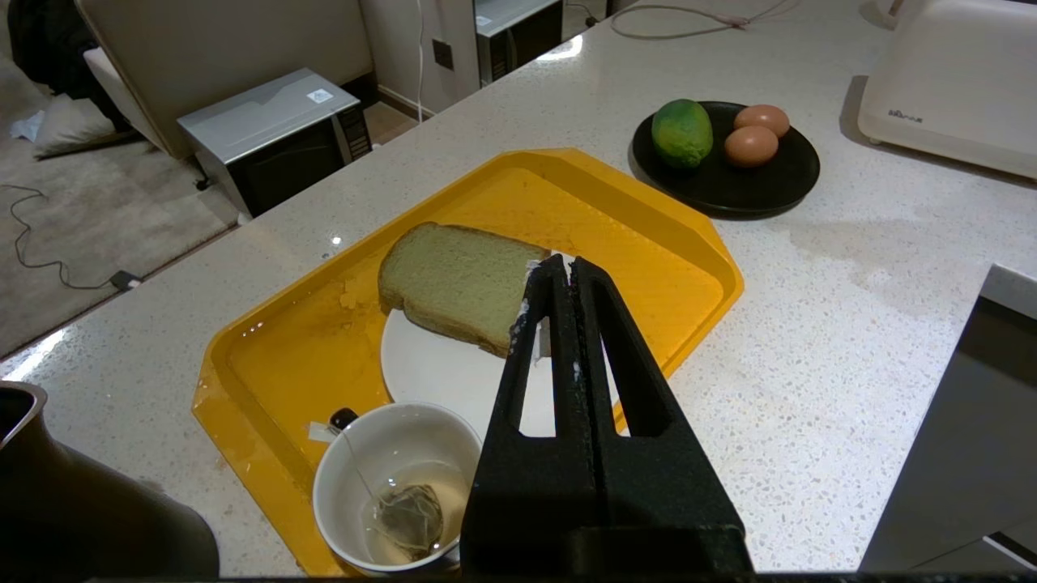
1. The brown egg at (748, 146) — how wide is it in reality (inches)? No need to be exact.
2 inches.
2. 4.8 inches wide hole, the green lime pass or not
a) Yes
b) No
a
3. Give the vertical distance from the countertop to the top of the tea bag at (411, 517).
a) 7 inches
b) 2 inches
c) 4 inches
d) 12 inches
b
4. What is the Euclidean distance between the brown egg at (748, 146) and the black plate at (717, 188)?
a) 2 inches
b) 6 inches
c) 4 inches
a
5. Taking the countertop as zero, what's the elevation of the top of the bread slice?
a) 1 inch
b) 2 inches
b
